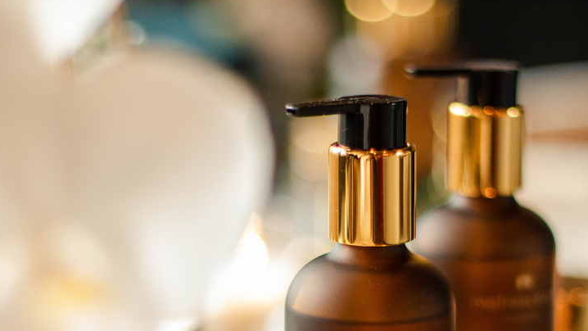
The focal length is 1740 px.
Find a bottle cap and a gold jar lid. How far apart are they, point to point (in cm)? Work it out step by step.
Bottle cap: pixel (368, 170), depth ≈ 54.3 cm
Gold jar lid: pixel (585, 314), depth ≈ 72.6 cm
Difference across the image ≈ 10.1 cm
Depth difference = 72.6 - 54.3 = 18.3 cm
Straight-line distance = sqrt(difference across the image^2 + depth difference^2) = sqrt(10.1^2 + 18.3^2) = 20.9 cm
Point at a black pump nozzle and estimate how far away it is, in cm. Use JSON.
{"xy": [363, 120], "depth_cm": 54.1}
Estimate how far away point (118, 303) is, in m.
0.521
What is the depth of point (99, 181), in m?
0.518
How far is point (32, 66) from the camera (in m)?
0.478
